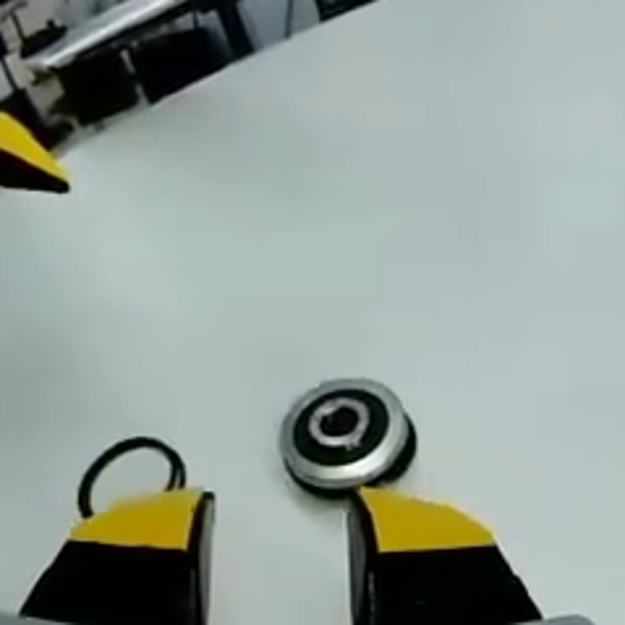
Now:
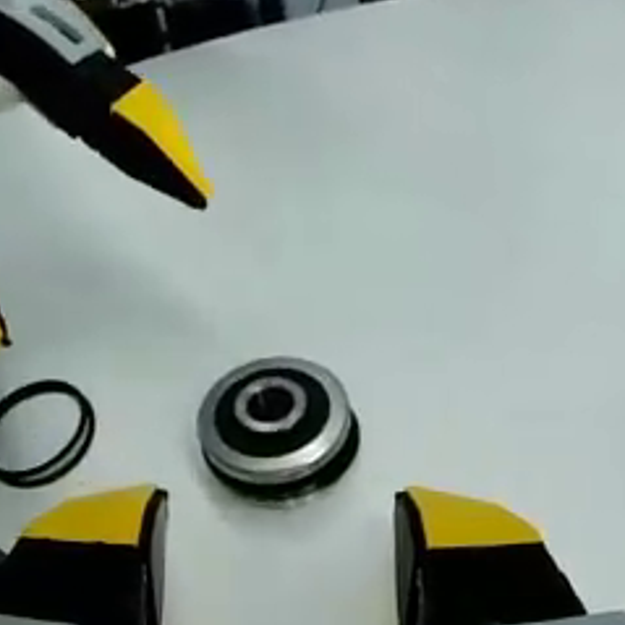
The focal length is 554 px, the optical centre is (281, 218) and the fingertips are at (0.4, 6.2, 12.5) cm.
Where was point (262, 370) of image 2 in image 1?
[328, 393]
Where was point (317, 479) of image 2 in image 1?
[385, 480]
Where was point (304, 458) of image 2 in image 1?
[372, 462]
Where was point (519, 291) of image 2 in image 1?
[527, 280]
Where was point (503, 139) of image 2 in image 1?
[487, 136]
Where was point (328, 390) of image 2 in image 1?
[385, 403]
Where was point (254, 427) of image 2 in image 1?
[328, 442]
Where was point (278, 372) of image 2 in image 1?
[342, 393]
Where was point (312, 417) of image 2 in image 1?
[375, 427]
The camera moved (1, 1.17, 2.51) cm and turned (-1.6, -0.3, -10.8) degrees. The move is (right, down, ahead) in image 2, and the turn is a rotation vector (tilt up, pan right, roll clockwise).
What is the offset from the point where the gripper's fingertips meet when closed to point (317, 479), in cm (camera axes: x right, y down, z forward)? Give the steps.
Same point in image 1: (385, 480)
Lens distortion: too large to triangulate
Depth ≈ 13.2 cm
Right of the camera ≈ 0.9 cm
Down from the camera ≈ 6.8 cm
From the fingertips = (right, down, depth) - fingertips = (0.9, 6.8, 13.2) - (0.4, 6.2, 12.5) = (0.5, 0.6, 0.7) cm
Would the fingertips close on that exact spot? maybe
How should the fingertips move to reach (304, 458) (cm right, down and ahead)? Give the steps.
Same point in image 1: (372, 462)
Lens distortion: too large to triangulate
Depth ≈ 13.0 cm
Right of the camera ≈ 0.6 cm
Down from the camera ≈ 6.0 cm
From the fingertips = (right, down, depth) - fingertips = (0.6, 6.0, 13.0) - (0.4, 6.2, 12.5) = (0.2, -0.2, 0.5) cm
Would the fingertips close on that exact spot? yes
